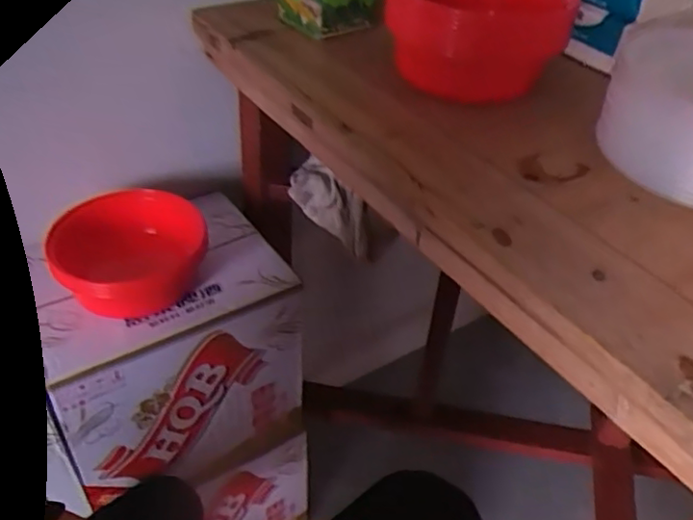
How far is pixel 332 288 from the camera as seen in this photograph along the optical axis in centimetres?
134.6

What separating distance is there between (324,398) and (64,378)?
0.561 metres

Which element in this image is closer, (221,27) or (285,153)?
(221,27)

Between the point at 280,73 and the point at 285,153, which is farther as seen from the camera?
the point at 285,153

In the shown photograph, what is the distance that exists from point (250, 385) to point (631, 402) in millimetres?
555

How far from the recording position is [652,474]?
1065 mm

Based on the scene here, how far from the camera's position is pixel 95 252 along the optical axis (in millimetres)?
786

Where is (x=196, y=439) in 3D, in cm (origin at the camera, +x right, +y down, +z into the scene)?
(-19.3, 23.2, 84.9)

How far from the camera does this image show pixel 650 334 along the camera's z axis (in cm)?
39.6

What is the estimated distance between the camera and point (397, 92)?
2.024 feet

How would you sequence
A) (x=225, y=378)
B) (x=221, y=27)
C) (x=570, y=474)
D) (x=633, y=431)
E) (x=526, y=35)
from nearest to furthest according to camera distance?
(x=633, y=431) < (x=526, y=35) < (x=221, y=27) < (x=225, y=378) < (x=570, y=474)

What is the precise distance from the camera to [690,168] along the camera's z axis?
0.490m

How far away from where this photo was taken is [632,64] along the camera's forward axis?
55.4 centimetres

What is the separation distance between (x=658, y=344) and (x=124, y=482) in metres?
0.662

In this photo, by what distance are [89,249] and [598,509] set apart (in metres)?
0.893

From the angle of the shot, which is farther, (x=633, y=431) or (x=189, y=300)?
(x=189, y=300)

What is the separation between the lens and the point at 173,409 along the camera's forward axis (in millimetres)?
789

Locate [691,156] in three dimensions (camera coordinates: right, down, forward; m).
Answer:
(0.255, -0.077, 0.487)

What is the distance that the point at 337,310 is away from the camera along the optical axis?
4.526ft

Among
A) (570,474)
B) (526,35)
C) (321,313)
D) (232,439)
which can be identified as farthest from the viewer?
(321,313)

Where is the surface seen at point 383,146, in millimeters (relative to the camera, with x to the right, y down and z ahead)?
(30, -93, 541)

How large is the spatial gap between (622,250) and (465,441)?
2.442 ft

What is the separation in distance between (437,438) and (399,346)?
12.92 inches
